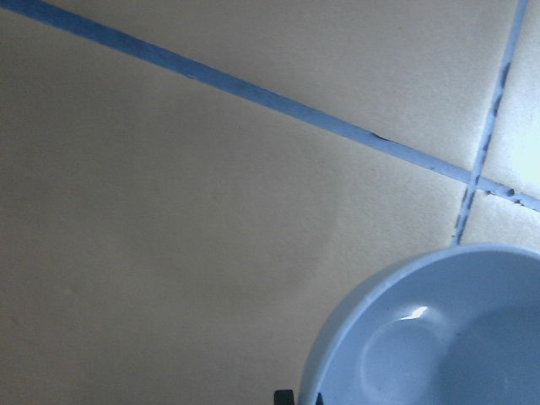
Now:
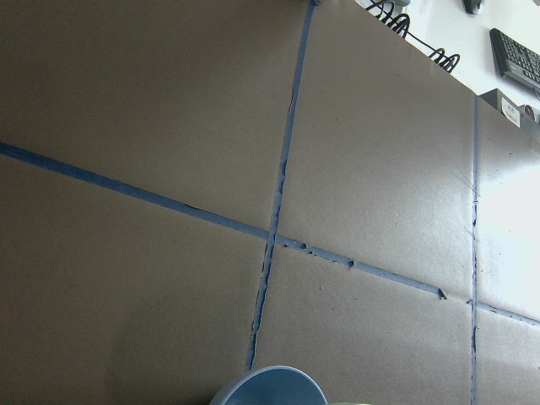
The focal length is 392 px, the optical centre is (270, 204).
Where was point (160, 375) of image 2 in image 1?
hidden
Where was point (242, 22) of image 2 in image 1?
out of view
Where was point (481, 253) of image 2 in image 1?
out of view
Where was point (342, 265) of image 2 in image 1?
out of view
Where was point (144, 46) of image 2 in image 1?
out of view
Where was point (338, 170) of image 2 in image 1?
out of view
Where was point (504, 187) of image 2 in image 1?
out of view
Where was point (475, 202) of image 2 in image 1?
out of view
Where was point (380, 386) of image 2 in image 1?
out of view
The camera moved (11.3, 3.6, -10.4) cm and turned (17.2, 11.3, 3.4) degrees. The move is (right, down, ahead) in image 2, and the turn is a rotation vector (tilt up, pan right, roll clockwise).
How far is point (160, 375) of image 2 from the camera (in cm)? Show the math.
Match in image 1: hidden, so can't triangulate
Depth ≈ 34.1 cm
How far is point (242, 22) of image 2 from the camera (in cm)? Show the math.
Match in image 1: out of view, so can't triangulate
Depth ≈ 46.5 cm
